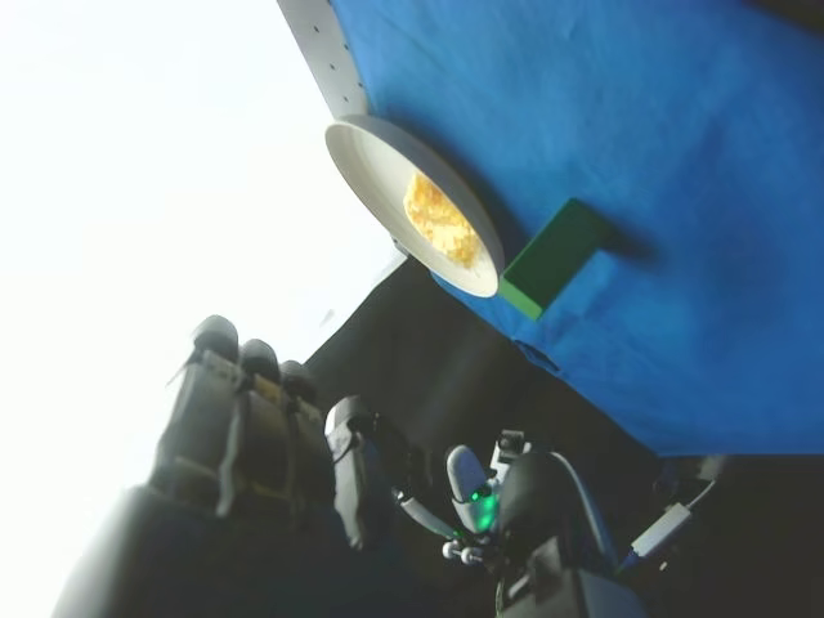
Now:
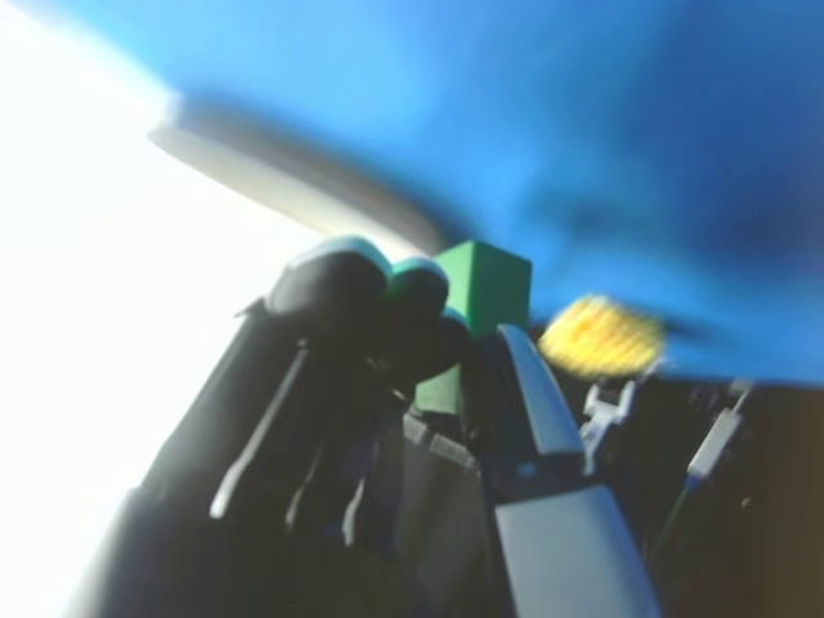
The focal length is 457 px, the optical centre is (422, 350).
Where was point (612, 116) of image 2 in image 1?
[662, 182]
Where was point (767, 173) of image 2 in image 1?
[740, 237]
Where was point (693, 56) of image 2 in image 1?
[709, 155]
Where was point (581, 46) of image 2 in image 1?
[656, 136]
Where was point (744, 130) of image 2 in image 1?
[730, 205]
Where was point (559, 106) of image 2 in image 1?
[634, 169]
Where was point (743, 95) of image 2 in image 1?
[730, 183]
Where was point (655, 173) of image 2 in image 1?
[679, 227]
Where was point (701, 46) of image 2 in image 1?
[713, 151]
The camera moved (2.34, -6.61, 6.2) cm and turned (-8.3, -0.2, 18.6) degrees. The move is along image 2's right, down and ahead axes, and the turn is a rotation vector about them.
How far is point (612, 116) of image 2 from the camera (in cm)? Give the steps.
Same point in image 1: (662, 182)
Lens distortion: too large to triangulate
Depth by eye ≈ 10.0 cm
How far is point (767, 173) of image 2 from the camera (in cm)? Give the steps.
Same point in image 1: (740, 237)
Lens distortion: too large to triangulate
Depth by eye ≈ 9.7 cm
